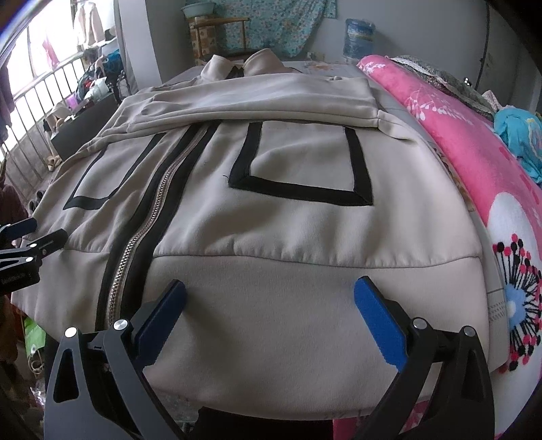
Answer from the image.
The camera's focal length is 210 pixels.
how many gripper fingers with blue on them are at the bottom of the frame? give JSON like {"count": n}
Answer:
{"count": 2}
Along the viewing direction, how far away is the large beige zip jacket @ (291, 217)? Report lengths in inches. Use a full sentence.
Answer:
The distance between the lens and the large beige zip jacket @ (291, 217) is 5 in.
How far off is the point at (383, 172) from whoever took this picture? Report lengths in inches. Use a full sentence.
Answer:
The distance from the camera to the point at (383, 172) is 7 in.
If I'm looking through this camera, how far away is the zipper @ (139, 233)? Report lengths in inches. Use a full sentence.
Answer:
From the viewpoint of this photo, the zipper @ (139, 233) is 5 in away.
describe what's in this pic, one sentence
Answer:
A beige garment with black trim and a zip is laid out flat in front of black gripper fingers, with pink patterned fabric to the right and assorted household items behind.
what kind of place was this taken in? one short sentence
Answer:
It looks like a cluttered indoor room with pale walls and a metal railing on the left.
